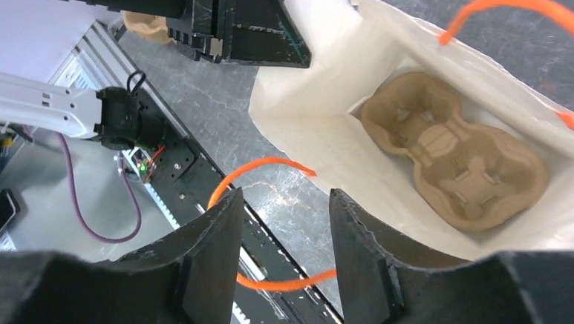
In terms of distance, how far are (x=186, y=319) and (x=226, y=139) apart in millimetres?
491

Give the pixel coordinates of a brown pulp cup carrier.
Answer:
[460, 158]

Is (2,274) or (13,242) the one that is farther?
(13,242)

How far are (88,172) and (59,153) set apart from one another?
0.330 ft

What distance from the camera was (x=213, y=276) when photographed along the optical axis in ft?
0.292

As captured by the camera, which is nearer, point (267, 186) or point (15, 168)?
point (267, 186)

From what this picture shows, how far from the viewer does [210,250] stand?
0.285 feet

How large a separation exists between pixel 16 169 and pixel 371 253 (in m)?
0.898

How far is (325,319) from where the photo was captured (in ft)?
1.510

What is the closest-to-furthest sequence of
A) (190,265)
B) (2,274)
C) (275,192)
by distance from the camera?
1. (2,274)
2. (190,265)
3. (275,192)

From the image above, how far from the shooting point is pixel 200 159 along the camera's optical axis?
0.557 meters

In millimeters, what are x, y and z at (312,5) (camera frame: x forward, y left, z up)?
(230, -19, 113)

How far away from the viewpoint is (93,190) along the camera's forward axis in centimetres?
63.3

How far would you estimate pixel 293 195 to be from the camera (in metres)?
0.496

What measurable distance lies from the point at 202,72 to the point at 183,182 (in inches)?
7.90

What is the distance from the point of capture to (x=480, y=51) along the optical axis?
42.7 cm

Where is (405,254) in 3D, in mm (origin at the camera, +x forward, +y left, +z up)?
(74, -27, -21)

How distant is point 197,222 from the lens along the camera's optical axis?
0.100 meters
